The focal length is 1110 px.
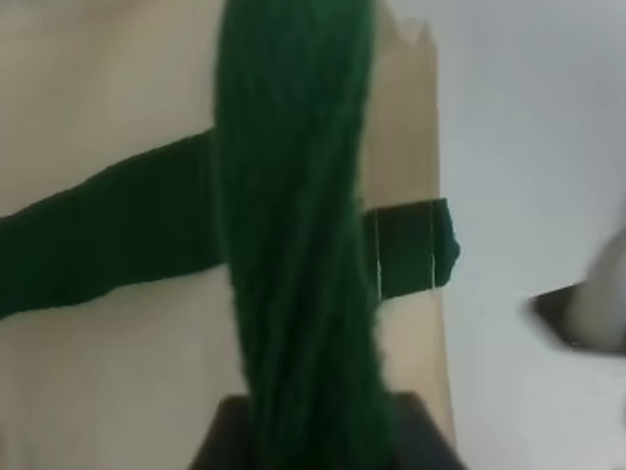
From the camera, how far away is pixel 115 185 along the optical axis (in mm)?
411

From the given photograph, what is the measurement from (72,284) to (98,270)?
12mm

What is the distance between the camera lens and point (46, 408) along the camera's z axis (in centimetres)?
44.0

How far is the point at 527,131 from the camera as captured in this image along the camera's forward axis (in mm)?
533

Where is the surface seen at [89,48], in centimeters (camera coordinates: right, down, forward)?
(-9.3, -7.7, 46.1)

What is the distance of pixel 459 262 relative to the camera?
0.510 meters

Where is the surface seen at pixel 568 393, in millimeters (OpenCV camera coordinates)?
(115, 71, 510)

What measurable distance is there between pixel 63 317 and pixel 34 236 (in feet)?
0.139

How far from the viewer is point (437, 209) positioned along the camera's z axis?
51.0cm

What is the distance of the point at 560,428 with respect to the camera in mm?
506

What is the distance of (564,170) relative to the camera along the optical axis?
0.533 meters

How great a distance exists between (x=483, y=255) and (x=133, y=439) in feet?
0.587

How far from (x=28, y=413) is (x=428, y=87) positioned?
0.231 metres

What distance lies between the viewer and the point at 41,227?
419 mm

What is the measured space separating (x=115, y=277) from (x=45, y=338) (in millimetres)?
45

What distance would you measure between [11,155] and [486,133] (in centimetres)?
21.9

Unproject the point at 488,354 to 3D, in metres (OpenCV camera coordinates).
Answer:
(0.079, 0.054, 0.504)

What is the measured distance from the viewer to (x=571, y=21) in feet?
1.808
